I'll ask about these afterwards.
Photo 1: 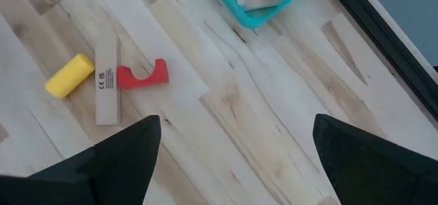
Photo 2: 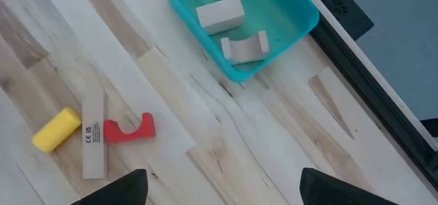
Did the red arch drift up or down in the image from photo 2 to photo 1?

Up

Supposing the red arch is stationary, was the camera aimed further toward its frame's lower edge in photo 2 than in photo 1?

No

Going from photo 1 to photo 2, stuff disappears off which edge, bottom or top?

Bottom

